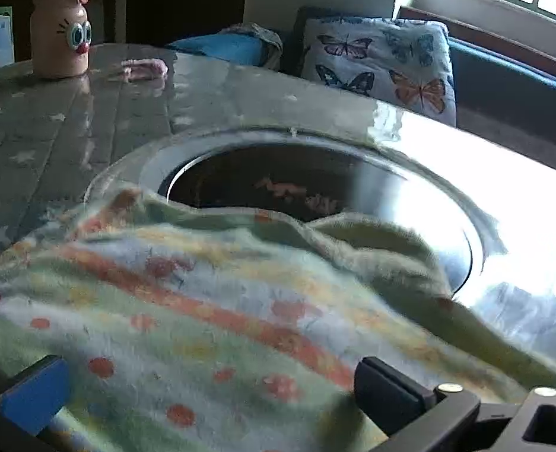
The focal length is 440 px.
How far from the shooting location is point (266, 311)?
18.4 centimetres

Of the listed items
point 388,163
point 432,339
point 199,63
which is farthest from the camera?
point 199,63

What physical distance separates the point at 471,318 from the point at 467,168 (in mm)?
300

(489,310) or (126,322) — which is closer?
(126,322)

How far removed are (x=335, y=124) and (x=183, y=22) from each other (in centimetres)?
243.1

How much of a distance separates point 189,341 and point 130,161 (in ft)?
0.72

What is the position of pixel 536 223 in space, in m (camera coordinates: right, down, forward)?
(0.250, -0.006, 0.370)

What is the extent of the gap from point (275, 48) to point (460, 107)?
31.81 inches

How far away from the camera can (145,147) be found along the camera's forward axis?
0.36 meters

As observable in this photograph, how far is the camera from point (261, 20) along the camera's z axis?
2104 millimetres

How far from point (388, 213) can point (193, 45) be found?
4.525 ft

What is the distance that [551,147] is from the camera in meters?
1.57

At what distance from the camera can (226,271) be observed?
0.21 m

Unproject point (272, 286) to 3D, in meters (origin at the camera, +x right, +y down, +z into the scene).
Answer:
(-0.003, 0.027, 0.198)

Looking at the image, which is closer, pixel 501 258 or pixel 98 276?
pixel 98 276

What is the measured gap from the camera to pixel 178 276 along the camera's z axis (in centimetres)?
20.2

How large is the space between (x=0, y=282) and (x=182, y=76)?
47.3 centimetres

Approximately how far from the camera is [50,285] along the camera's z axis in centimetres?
18.2

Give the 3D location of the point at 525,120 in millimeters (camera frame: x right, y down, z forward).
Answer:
(1047, -445, 1599)

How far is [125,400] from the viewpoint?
13.6 cm

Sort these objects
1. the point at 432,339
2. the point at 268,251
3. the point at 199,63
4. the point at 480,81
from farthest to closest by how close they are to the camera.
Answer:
the point at 480,81, the point at 199,63, the point at 268,251, the point at 432,339

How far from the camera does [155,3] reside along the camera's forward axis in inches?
101.12

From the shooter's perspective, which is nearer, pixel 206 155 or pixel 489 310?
pixel 489 310
